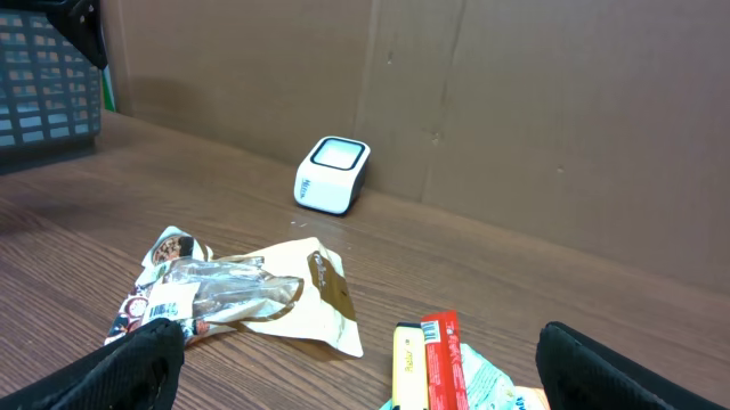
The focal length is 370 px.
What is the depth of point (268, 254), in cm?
39.6
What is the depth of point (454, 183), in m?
0.621
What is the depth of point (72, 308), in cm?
33.2
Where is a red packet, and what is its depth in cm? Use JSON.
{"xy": [439, 324], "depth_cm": 32.7}
